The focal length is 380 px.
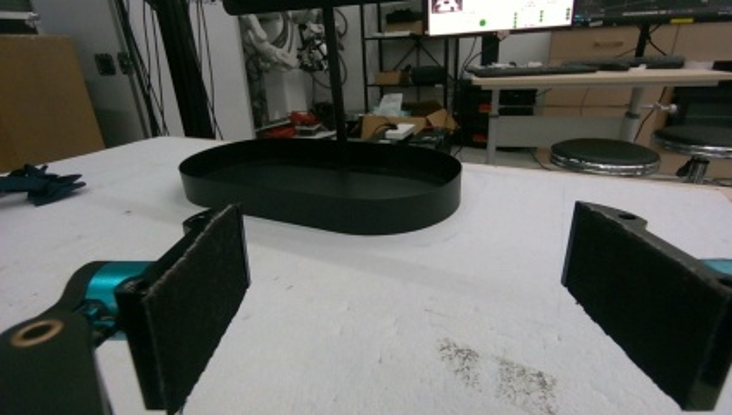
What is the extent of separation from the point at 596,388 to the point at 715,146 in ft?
4.907

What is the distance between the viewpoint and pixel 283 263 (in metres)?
0.256

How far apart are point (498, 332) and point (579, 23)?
69.39 inches

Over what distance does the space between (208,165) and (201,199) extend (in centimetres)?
9.6

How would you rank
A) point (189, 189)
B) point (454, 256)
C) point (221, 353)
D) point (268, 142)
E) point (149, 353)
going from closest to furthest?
1. point (149, 353)
2. point (221, 353)
3. point (454, 256)
4. point (189, 189)
5. point (268, 142)

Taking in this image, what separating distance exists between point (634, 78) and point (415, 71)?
6.138 feet

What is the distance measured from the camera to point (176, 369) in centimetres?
6.6

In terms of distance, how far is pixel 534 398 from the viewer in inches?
5.95

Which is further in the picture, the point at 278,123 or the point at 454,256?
the point at 278,123

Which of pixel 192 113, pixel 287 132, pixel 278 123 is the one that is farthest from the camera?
pixel 278 123

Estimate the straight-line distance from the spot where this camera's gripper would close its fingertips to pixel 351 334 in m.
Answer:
0.098

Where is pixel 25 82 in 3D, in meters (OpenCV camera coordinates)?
(-1.177, -0.431, 1.291)

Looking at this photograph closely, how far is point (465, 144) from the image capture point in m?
2.928

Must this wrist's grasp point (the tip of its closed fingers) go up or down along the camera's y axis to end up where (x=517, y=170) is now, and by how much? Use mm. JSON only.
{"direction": "up", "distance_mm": 47}

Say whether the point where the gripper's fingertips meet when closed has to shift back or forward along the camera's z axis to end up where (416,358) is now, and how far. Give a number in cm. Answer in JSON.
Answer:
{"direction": "forward", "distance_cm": 6.1}

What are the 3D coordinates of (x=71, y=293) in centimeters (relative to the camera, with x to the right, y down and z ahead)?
(-5.3, 1.6, 6.8)

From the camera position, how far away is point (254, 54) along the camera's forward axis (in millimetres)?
2750

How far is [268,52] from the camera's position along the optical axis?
271.4cm

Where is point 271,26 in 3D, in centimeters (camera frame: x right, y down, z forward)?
(-69.7, -134.1, 278.5)

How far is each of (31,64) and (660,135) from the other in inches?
88.76

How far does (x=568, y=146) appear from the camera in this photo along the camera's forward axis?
1294 mm

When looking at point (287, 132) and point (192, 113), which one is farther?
point (287, 132)

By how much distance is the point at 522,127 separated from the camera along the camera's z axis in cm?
179.2

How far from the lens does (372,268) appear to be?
0.809 feet

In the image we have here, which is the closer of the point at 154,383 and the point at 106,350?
the point at 154,383

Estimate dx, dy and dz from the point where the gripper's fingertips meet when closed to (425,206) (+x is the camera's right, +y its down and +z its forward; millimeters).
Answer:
(37, -7, 173)

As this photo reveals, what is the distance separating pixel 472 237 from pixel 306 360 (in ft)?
0.509
